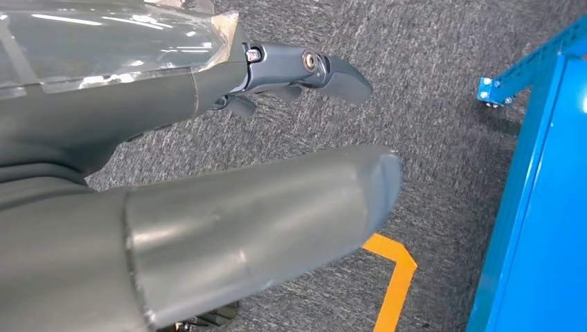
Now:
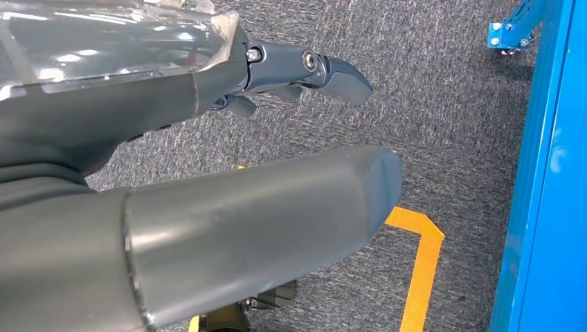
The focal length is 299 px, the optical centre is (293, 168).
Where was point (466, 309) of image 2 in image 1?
out of view
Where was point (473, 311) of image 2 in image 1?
out of view
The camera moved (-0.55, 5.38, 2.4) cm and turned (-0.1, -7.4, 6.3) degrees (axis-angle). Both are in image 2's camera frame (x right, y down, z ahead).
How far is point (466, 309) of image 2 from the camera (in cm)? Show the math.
Match in image 1: out of view, so can't triangulate
Depth by eye ≈ 47.8 cm
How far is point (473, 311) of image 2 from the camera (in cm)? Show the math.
Match in image 1: out of view, so can't triangulate
Depth by eye ≈ 47.7 cm
